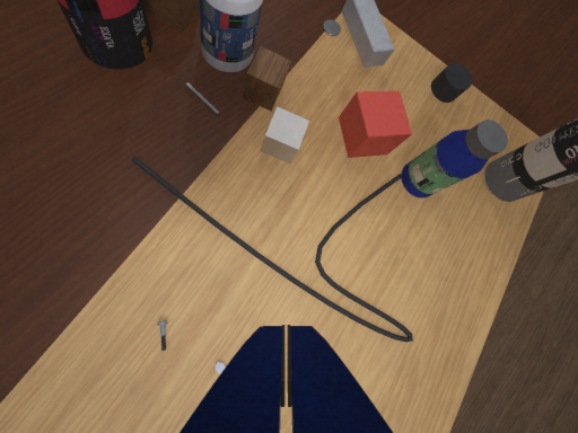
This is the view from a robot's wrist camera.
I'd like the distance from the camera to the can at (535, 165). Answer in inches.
The camera is 13.1 inches from the can at (535, 165).
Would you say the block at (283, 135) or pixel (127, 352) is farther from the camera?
The block at (283, 135) is the more distant one.
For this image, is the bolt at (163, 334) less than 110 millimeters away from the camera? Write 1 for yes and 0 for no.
0
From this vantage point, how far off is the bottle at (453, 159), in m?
The camera is 0.298 meters from the bottle at (453, 159).
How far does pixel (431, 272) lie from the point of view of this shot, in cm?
Looks like 35.0 centimeters.
